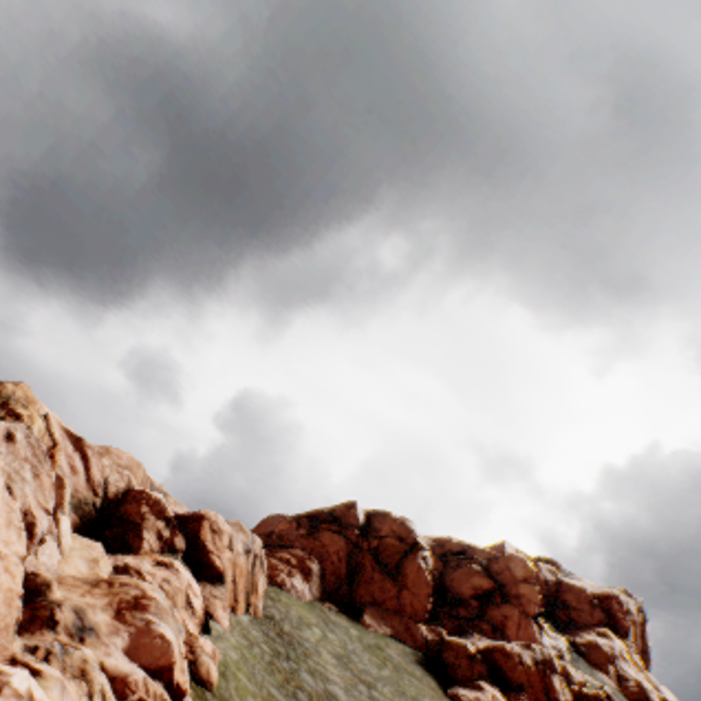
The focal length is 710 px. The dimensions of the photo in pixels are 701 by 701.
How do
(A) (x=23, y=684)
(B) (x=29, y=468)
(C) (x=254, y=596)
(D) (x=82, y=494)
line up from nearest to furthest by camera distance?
(A) (x=23, y=684) < (B) (x=29, y=468) < (D) (x=82, y=494) < (C) (x=254, y=596)

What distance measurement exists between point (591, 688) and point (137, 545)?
1953 inches

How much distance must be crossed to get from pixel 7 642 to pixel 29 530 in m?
6.43

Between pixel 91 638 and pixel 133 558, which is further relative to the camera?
pixel 133 558

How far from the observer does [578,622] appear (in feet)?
268

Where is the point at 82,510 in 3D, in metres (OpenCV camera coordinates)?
(-15.94, 9.67, 38.93)

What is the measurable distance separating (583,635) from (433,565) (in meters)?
17.7

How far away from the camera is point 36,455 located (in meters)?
27.1

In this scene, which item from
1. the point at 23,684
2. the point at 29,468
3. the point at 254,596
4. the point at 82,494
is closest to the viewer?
the point at 23,684

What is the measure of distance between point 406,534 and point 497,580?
14.1 m

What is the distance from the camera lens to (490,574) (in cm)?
7530

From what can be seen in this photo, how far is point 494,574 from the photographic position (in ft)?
246

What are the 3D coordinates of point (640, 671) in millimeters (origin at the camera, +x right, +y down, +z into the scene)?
(31195, 36135, 80562)

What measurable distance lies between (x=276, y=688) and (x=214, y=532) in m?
10.7

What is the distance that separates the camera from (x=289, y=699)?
35.9 meters

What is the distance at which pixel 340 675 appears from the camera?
43.8 m

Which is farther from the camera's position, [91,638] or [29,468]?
[29,468]

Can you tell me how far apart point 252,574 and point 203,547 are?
16.1 ft

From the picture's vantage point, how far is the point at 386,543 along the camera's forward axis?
6552cm

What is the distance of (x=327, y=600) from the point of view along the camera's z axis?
58250 millimetres

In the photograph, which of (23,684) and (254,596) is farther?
(254,596)

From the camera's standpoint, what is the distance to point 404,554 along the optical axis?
2608 inches

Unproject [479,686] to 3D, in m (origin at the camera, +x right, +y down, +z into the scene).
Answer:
(9.91, 26.97, 55.29)
